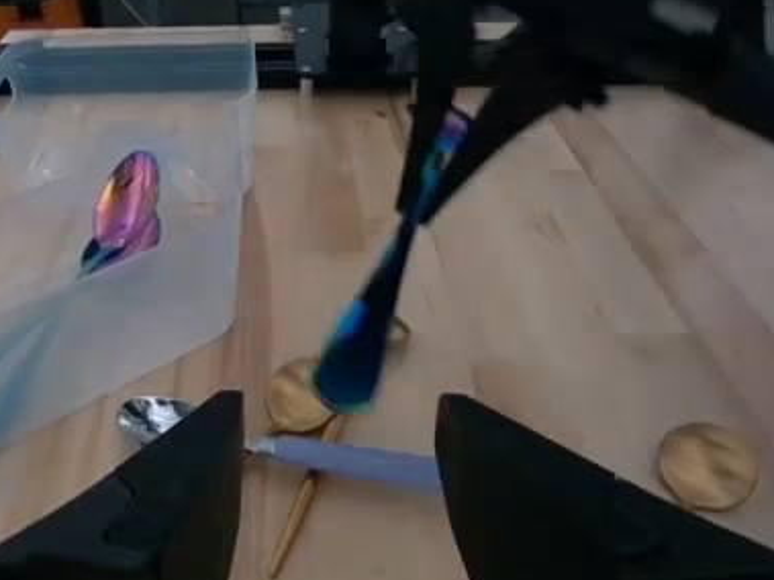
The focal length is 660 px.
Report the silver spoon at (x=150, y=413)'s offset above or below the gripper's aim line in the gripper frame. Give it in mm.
down: 99 mm

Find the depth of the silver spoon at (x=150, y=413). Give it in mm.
321 mm

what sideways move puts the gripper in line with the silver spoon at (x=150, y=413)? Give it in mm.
left: 80 mm

